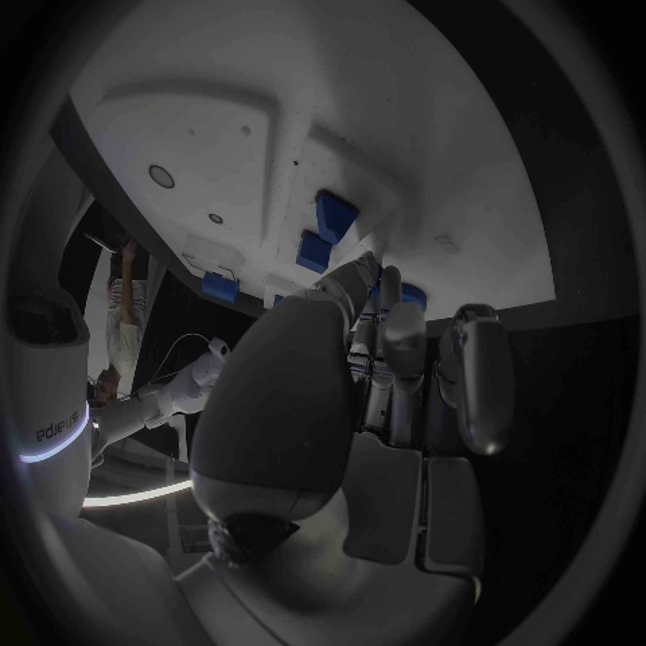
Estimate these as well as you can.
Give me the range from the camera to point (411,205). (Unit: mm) 88 millimeters or so.
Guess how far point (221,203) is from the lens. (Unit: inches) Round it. 4 inches, roughly.
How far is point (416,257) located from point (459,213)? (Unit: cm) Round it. approx 5 centimeters
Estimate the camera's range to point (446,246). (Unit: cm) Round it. The camera is 11 centimeters from point (446,246).
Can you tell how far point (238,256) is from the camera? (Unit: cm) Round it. That's 20 centimeters.
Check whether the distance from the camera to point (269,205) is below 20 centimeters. yes
